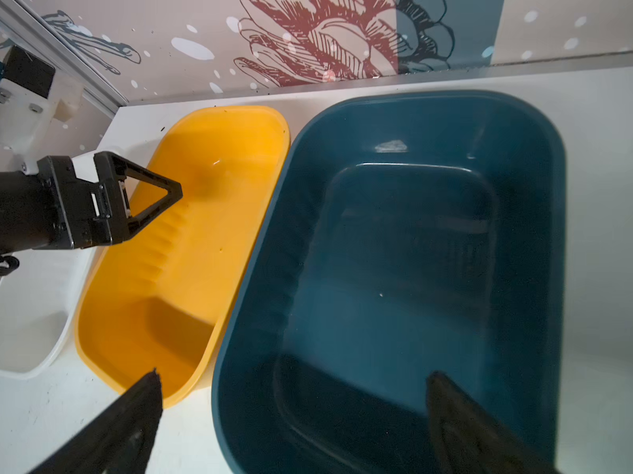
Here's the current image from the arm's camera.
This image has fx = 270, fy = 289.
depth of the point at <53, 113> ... 20.3cm
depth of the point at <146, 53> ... 39.2cm
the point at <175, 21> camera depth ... 33.2cm
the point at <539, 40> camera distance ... 25.3cm
